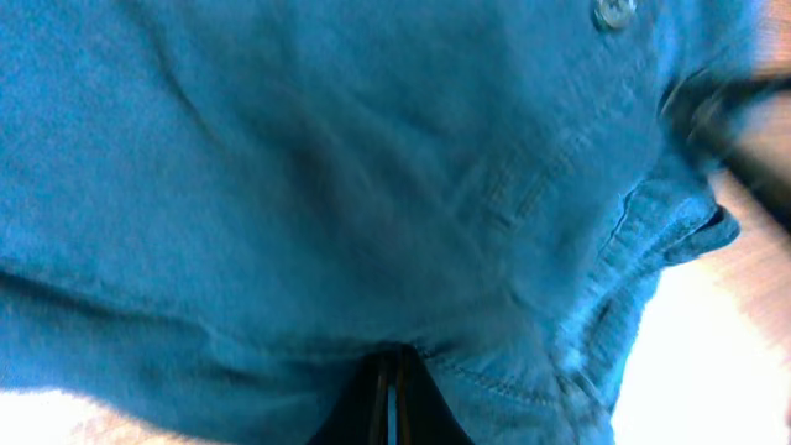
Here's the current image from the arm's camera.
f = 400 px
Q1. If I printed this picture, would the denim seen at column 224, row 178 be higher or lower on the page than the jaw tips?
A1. Higher.

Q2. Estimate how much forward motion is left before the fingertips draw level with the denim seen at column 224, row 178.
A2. Approx. 1.4 in.

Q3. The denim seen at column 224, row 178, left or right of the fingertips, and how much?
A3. Left 1.8 in.

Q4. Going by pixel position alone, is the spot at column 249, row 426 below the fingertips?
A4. Yes.

